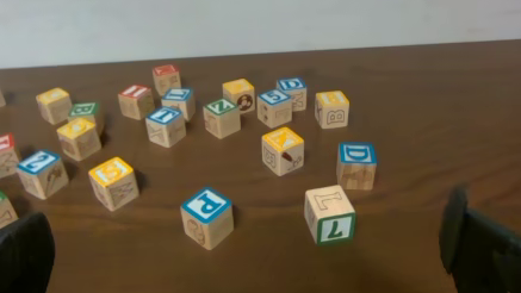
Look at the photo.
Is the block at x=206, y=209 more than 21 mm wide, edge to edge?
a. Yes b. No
a
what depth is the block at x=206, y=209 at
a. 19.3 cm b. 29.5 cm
b
